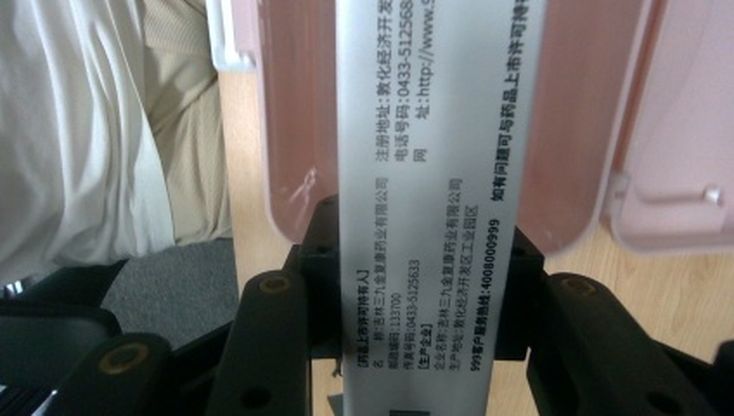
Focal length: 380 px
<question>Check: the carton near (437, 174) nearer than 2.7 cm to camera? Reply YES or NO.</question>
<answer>NO</answer>
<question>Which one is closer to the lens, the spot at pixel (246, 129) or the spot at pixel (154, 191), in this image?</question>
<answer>spot at pixel (246, 129)</answer>
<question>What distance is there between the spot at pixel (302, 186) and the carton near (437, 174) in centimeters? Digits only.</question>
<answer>14.7</answer>
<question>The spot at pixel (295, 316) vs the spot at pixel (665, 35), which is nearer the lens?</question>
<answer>spot at pixel (295, 316)</answer>
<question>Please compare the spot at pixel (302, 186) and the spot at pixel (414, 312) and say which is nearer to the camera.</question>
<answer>spot at pixel (414, 312)</answer>
